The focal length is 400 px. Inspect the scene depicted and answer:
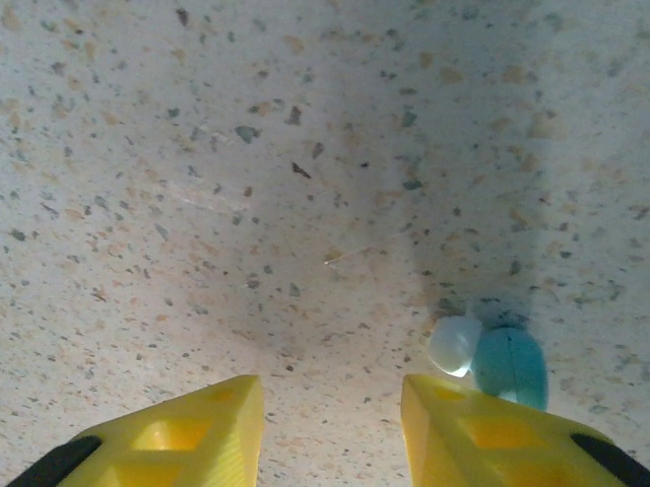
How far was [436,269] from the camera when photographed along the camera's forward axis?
8.0 cm

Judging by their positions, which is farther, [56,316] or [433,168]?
[56,316]

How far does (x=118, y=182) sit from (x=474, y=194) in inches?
2.86

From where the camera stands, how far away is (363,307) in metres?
0.089

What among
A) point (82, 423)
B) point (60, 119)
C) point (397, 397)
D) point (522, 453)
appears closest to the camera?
point (522, 453)

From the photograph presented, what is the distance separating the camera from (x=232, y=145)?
75 mm

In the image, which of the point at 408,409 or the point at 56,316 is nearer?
the point at 408,409

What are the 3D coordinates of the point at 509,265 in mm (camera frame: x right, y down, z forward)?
(35, 3, 76)

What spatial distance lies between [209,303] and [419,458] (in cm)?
5.8

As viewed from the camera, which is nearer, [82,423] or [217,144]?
[217,144]

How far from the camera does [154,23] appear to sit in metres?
0.067

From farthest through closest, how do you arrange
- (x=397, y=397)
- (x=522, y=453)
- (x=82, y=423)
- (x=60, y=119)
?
(x=82, y=423)
(x=397, y=397)
(x=60, y=119)
(x=522, y=453)

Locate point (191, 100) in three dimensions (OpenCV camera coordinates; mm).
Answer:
(-25, -27, 72)

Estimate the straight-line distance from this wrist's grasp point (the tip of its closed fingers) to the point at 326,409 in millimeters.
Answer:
19

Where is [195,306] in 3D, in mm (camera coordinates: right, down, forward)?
(-33, 15, 99)

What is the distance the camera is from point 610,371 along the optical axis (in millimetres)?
84

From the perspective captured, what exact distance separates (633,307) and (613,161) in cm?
3.1

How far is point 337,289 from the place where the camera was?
8.7 centimetres

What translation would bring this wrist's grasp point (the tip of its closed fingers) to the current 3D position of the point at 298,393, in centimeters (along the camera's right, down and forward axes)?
(-0.9, 0.5, 1.5)

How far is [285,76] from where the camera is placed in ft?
0.220

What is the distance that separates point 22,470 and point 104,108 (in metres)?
0.181

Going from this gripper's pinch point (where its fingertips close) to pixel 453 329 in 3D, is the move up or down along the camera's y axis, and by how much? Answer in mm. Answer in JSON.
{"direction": "up", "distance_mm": 17}

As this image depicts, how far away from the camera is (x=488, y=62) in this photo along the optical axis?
0.060 metres

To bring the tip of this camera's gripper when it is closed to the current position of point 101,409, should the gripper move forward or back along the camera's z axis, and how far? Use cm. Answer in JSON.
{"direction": "forward", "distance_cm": 4.1}

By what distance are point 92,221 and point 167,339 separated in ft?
0.120

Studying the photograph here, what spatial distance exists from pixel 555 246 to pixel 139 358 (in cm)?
11.0

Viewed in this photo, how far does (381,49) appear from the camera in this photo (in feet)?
0.203
